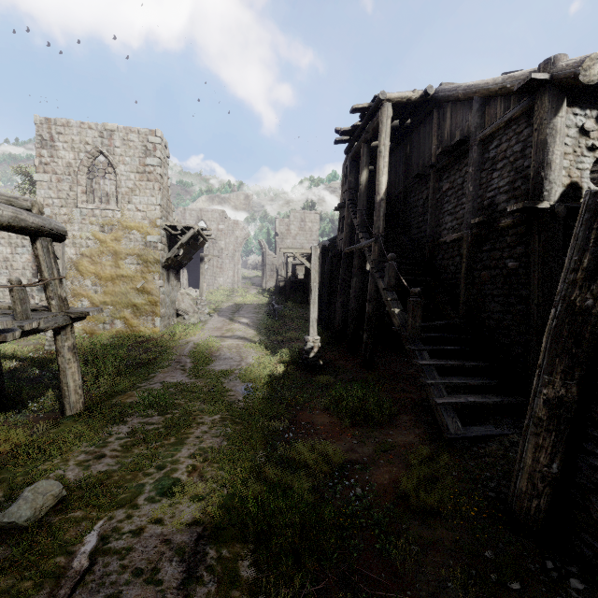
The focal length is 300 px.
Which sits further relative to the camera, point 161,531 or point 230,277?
point 230,277

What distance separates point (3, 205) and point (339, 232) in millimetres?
15009

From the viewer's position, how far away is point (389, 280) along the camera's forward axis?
33.6 ft

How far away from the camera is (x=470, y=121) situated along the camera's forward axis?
970 centimetres

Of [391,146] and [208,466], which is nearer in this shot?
[208,466]

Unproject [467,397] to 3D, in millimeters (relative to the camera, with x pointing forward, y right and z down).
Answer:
(7098, 4004, 2340)

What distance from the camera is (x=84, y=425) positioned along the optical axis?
6871 millimetres

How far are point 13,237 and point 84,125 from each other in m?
7.34

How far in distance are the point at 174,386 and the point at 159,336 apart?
8064 mm

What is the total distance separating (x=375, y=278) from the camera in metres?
11.4

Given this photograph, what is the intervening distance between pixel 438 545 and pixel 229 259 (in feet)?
131

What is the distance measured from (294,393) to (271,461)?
3.33 m

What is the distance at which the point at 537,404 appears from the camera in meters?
4.04

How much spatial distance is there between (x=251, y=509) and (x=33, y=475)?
12.8ft

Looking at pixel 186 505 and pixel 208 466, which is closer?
pixel 186 505

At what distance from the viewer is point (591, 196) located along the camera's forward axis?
141 inches

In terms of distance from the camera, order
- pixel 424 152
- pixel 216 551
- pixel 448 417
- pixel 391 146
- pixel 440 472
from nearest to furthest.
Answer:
pixel 216 551, pixel 440 472, pixel 448 417, pixel 424 152, pixel 391 146

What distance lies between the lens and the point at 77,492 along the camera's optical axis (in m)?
4.72

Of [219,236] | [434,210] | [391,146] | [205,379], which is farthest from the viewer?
[219,236]

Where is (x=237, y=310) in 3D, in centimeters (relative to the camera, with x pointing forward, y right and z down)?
(2525, -517, 99)

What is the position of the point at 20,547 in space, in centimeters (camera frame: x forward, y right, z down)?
(374, -349, 311)

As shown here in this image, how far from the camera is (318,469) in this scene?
529 centimetres

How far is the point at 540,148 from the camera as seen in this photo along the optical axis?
270 inches
